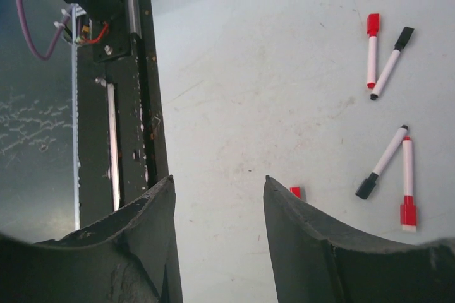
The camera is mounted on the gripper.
Input: Reading the camera's view from left to right, is the gripper reached before the red-capped marker at (407, 208)?
Output: yes
Input: In a top-to-bottom list of what's in the photo, would the black-capped white marker at (406, 34) be placed after the red-capped marker at (407, 208)?
Output: no
Input: Suppose the wrist-camera picture is spun 180 degrees. Of the black-capped white marker at (406, 34) or the red-capped marker at (407, 208), which ends up closer to the image's top?
Output: the red-capped marker
Input: If the gripper moved a little to the left in this view, would it get closer to the red cap at (372, 20)?
Output: no
